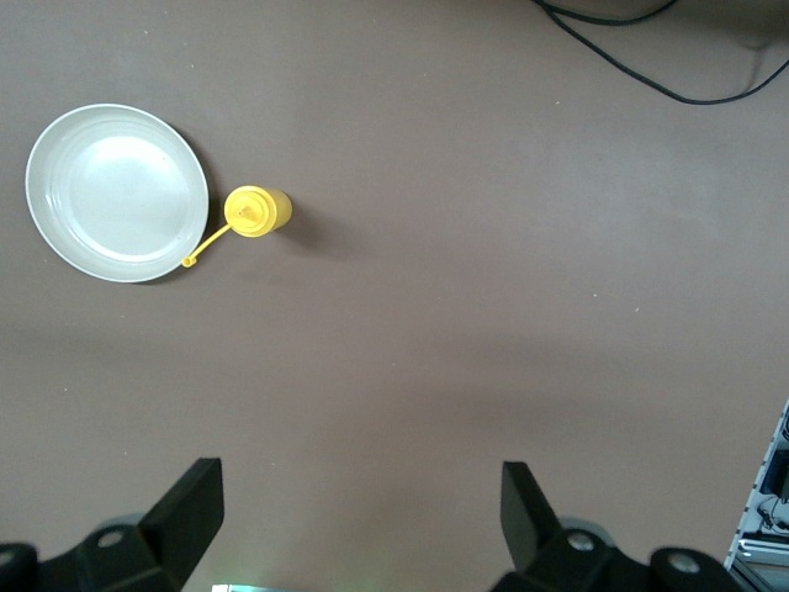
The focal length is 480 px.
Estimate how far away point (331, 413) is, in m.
0.635
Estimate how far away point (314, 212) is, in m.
0.580
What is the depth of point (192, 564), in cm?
12.9
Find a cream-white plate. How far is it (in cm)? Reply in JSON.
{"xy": [116, 188], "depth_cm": 55.2}
